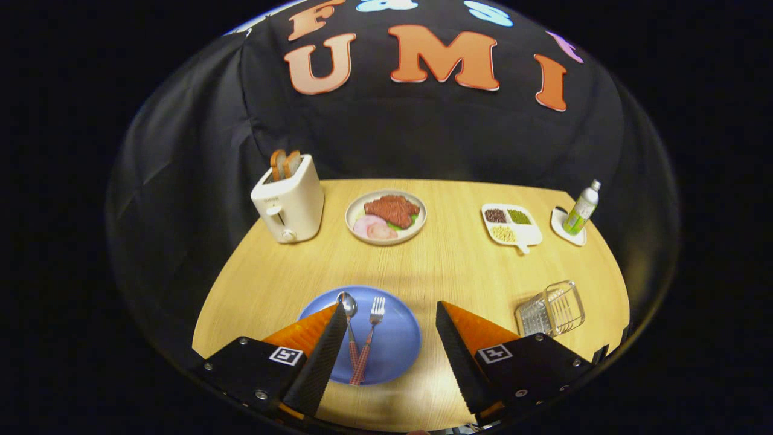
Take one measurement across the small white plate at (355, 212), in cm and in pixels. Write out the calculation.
True span: about 21.1 cm
Opposite edges: (345, 217), (426, 217)
Span in pixels = 426 - 345 = 81 px
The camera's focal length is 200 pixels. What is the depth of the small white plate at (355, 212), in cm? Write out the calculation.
Distance from the camera = focal length * true span / span in pixels = 200 * 21.1 / 81 = 52.1 cm
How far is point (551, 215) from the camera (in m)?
0.473
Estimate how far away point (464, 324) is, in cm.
10.2
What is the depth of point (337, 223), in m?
0.531
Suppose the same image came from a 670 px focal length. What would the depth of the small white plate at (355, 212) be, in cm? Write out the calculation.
Distance from the camera = focal length * true span / span in pixels = 670 * 21.1 / 81 = 174.5 cm
